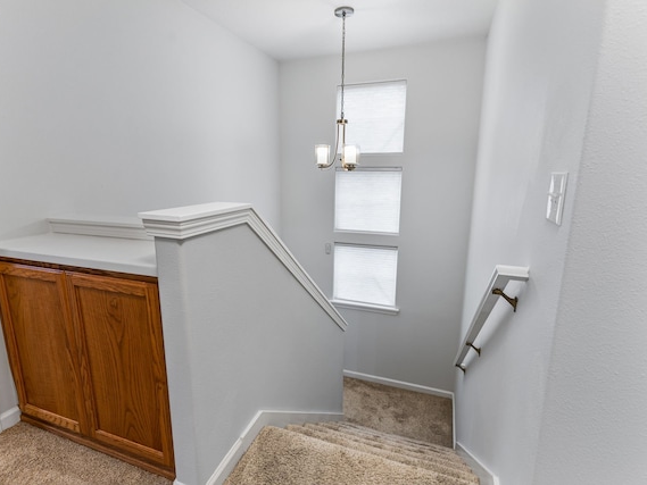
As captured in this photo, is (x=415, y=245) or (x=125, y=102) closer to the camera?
(x=125, y=102)

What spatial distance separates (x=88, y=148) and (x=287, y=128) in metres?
2.54

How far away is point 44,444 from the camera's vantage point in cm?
161

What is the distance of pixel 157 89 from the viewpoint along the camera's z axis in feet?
8.46

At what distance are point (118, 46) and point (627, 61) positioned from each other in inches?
103

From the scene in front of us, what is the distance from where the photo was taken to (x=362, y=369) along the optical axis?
180 inches

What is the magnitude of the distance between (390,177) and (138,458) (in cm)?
344

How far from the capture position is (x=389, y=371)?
4.44 metres

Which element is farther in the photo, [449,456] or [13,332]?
[449,456]

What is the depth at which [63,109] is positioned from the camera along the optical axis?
6.37 feet

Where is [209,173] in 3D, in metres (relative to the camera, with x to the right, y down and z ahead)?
(-1.04, -0.63, 3.23)

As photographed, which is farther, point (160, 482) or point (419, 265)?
point (419, 265)

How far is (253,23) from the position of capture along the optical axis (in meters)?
3.11

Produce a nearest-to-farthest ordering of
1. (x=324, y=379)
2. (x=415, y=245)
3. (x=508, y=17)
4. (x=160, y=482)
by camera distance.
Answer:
(x=160, y=482), (x=508, y=17), (x=324, y=379), (x=415, y=245)

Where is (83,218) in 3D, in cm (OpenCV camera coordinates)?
(-128, -13, 187)

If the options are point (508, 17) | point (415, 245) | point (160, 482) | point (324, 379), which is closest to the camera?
point (160, 482)

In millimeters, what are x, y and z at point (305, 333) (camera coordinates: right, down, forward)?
(-121, 594, 2331)

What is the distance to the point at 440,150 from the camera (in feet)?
12.5

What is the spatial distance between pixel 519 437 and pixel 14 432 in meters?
2.19

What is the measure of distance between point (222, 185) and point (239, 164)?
1.21 feet

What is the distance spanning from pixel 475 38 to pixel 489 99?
3.18 feet

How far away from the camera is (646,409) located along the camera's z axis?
0.80m

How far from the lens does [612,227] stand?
2.61 ft
